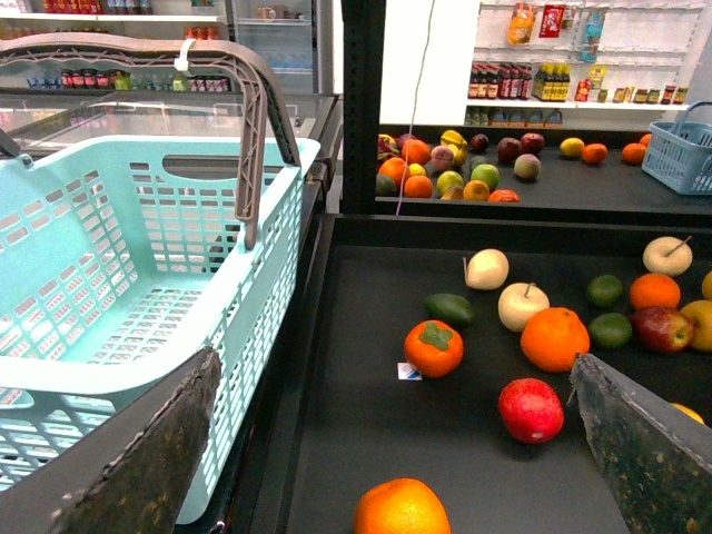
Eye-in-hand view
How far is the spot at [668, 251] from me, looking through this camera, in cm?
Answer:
90.2
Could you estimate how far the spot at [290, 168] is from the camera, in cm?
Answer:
39.0
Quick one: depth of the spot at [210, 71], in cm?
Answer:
29.4
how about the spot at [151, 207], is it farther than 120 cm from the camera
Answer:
No
